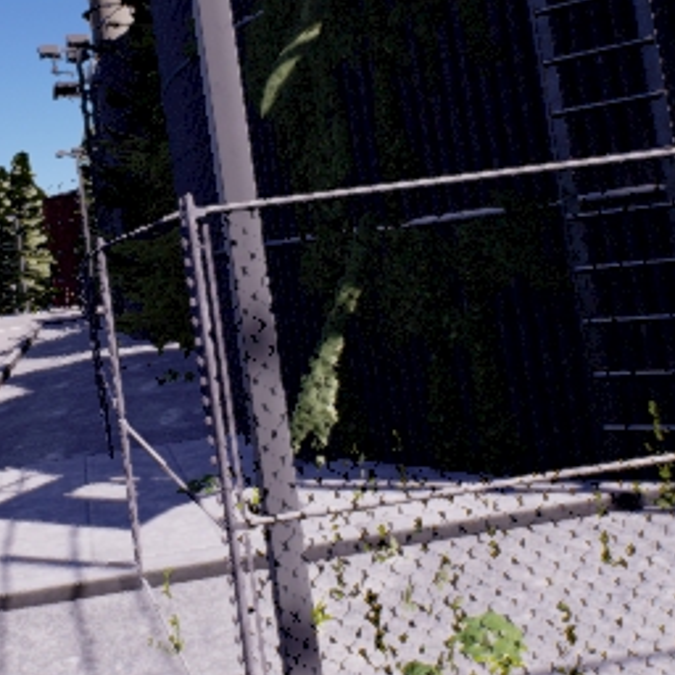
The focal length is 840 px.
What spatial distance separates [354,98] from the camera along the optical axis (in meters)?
10.2

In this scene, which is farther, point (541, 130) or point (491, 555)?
point (541, 130)

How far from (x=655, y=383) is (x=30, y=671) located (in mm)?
6310

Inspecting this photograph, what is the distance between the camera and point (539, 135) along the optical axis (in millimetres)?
9205

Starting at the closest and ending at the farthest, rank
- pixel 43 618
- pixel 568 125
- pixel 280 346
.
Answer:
pixel 43 618 → pixel 568 125 → pixel 280 346

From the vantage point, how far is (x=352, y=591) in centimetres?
694

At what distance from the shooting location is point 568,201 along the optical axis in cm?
890

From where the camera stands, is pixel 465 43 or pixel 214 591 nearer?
pixel 214 591

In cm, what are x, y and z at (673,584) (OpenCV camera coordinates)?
(235, 175, 734)

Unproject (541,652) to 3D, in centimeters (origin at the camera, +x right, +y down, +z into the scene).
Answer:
(122, 200, 633)

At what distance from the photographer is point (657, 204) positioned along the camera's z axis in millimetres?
8566

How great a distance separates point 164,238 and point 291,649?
20.1 metres

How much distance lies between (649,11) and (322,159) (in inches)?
150

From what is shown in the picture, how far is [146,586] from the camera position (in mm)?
7459

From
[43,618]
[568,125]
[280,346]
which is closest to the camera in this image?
[43,618]

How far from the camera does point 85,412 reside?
17693mm

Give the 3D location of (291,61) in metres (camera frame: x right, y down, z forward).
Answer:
(-0.53, -3.10, 9.28)

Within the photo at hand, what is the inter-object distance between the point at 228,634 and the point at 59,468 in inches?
241

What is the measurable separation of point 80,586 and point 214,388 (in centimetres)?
415

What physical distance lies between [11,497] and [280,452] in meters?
7.22

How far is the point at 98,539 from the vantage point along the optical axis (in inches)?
343

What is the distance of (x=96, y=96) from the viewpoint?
111 ft
